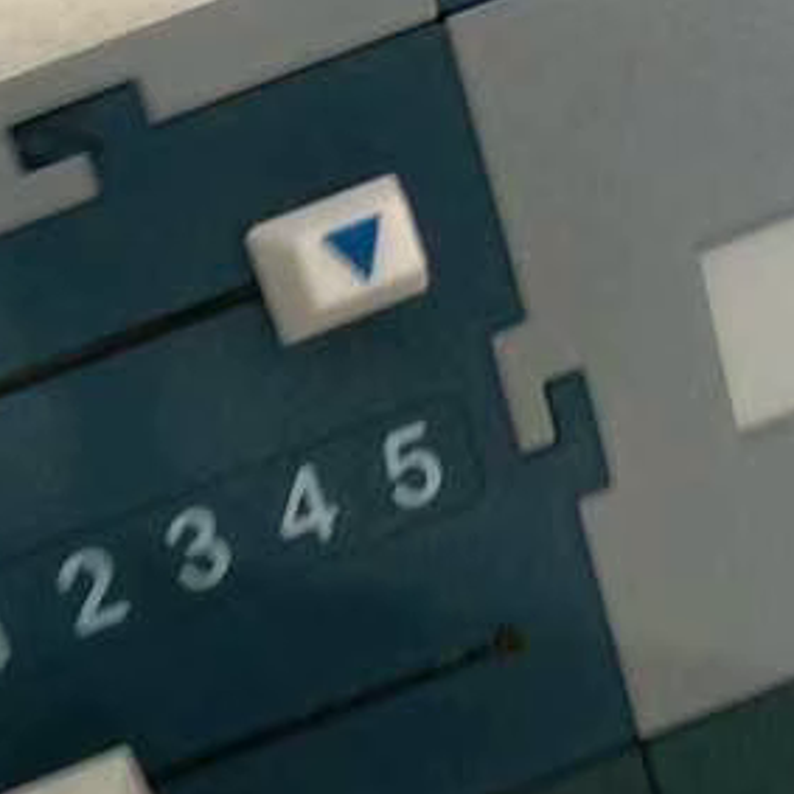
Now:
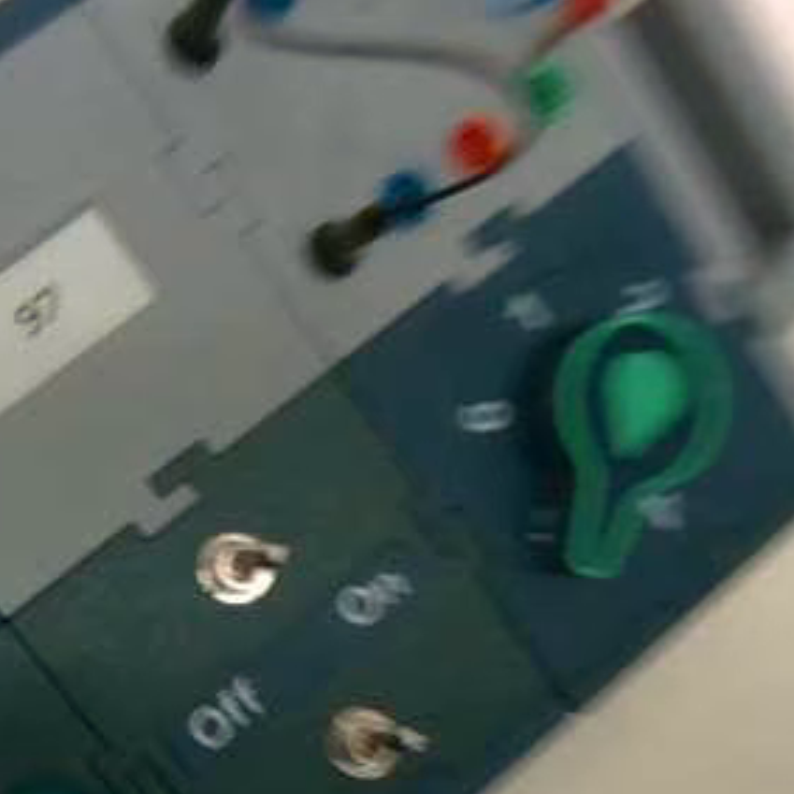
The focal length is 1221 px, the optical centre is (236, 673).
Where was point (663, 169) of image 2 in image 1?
out of view
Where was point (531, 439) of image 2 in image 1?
out of view
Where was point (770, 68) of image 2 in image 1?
out of view
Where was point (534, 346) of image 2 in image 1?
out of view
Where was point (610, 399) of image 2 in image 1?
out of view
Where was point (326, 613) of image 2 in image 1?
out of view
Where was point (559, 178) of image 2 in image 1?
out of view
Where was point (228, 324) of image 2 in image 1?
out of view
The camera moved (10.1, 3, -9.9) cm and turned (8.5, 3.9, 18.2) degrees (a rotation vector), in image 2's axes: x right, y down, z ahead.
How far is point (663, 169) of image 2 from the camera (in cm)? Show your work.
Same point in image 1: out of view, so can't triangulate
Depth ≈ 30.8 cm
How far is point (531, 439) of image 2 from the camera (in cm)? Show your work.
Same point in image 1: out of view, so can't triangulate
Depth ≈ 30.1 cm
